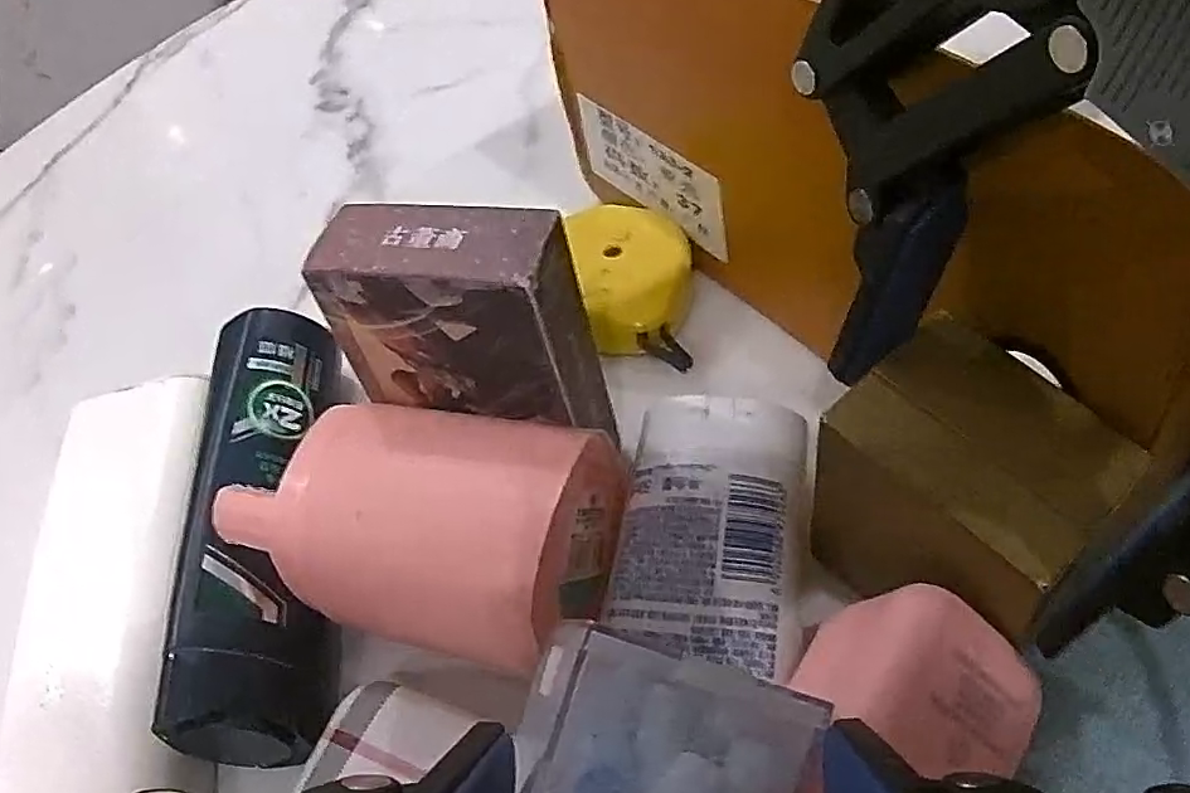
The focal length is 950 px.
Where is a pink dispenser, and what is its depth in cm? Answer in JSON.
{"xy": [446, 533], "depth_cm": 19.3}
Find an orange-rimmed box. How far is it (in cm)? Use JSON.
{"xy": [1089, 259], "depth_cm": 16.3}
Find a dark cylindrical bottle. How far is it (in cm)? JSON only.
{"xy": [249, 663], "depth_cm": 20.5}
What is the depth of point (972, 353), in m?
0.193
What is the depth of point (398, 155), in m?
0.353
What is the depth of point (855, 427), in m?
0.190
